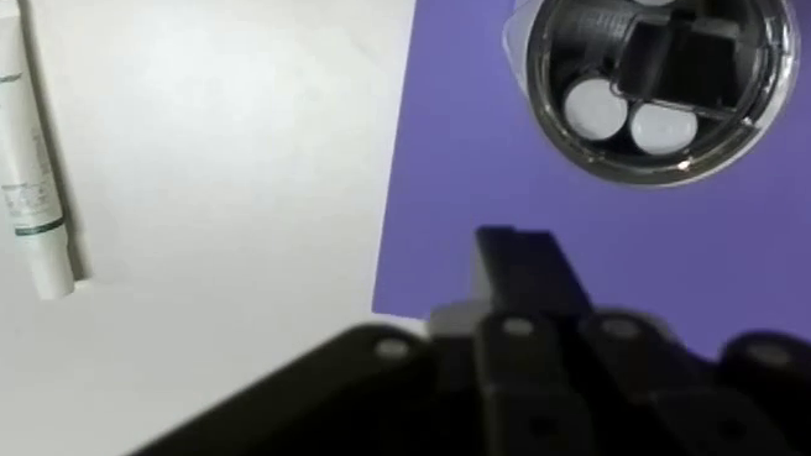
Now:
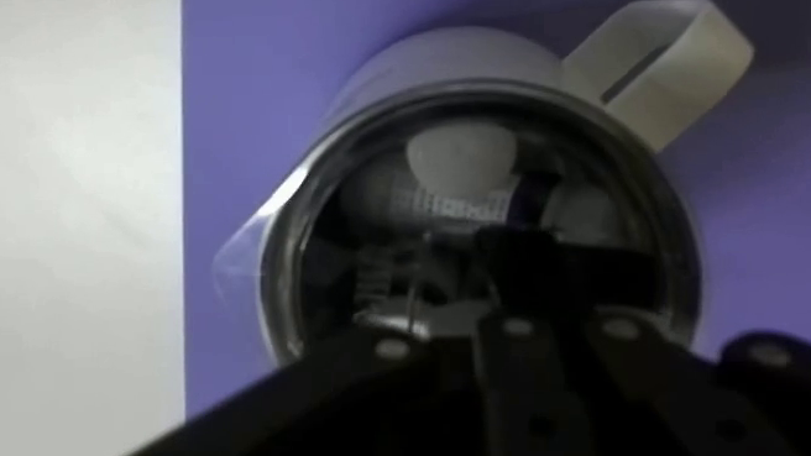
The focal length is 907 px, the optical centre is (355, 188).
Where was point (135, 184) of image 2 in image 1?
[378, 17]
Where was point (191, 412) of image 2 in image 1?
[392, 189]
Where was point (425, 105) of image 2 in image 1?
out of view
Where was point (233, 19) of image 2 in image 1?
out of view
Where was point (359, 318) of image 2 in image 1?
[574, 80]
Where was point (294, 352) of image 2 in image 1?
[538, 93]
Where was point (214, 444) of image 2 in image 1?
on the gripper
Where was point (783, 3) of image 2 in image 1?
out of view
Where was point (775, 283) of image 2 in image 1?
out of view
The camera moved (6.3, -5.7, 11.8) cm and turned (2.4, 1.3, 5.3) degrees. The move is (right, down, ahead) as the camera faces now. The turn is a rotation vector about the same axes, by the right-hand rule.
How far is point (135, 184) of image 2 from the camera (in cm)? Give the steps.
Same point in image 1: (378, 17)
Lens distortion: small
Corrected for the turn = (378, 17) rotated by (-2.4, -1.3, -5.3) degrees = (343, 56)
Shift in x = 343 - 135 = 208 px
Pixels from centre = 343 - 355 = -12 px
Depth = (focal length × move right - pixels from centre × move ahead) / shift = (907 × 6.3 - (-12) × 11.8) / 208 = (5714.1 - (-141.6)) / 208 = 5855.7 / 208 = 28.2 cm
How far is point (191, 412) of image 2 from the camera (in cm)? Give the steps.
Same point in image 1: (392, 189)
Lens distortion: small
Corrected for the turn = (392, 189) rotated by (-2.4, -1.3, -5.3) degrees = (373, 224)
Shift in y = 224 - 412 = -188 px
Pixels from centre = 224 - 188 = 36 px
Depth = (focal length × move down - pixels from centre × move ahead) / shift = (907 × (-5.7) - 36 × 11.8) / (-188) = (-5169.9 - 424.8) / (-188) = -5594.7 / (-188) = 29.8 cm
